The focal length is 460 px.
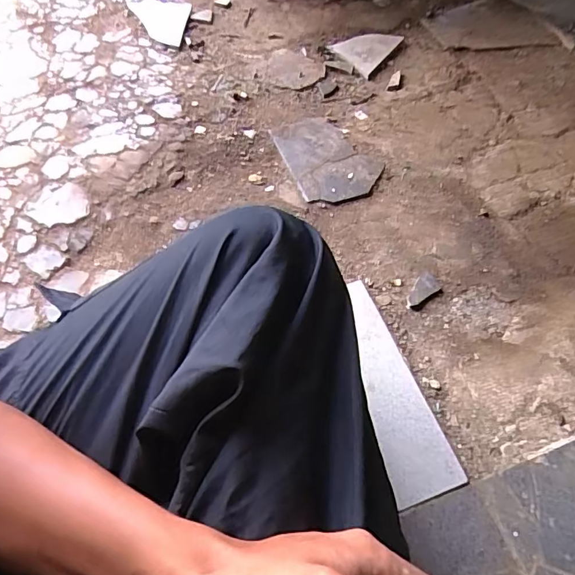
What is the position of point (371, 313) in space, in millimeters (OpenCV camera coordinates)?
(104, 32, 570)

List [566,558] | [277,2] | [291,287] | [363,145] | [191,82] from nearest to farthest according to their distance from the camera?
[291,287] → [566,558] → [363,145] → [191,82] → [277,2]

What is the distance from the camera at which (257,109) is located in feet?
2.69

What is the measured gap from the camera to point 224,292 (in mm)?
313

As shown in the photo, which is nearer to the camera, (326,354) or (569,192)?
(326,354)

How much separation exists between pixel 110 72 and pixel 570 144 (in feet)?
2.62

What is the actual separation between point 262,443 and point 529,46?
34.17 inches

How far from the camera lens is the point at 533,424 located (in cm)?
49.8

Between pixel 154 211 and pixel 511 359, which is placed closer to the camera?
pixel 511 359

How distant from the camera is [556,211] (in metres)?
0.65

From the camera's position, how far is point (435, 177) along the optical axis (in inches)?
27.73

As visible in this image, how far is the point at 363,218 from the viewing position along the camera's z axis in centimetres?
67.7

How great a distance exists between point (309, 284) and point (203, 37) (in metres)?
0.82

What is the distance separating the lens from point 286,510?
28.6cm

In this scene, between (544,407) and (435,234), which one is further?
(435,234)

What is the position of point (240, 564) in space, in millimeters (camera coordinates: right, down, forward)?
(-23, 134, 225)

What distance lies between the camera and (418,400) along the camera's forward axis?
0.51m

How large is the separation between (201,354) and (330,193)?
46.1 cm

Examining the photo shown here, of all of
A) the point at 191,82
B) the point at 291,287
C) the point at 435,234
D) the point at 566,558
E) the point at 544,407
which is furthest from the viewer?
the point at 191,82

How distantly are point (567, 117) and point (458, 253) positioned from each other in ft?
1.06

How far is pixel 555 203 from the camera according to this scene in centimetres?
65.3

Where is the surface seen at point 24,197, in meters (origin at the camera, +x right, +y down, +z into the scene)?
(-0.398, -0.137, 0.705)

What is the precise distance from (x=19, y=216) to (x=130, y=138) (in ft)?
0.69
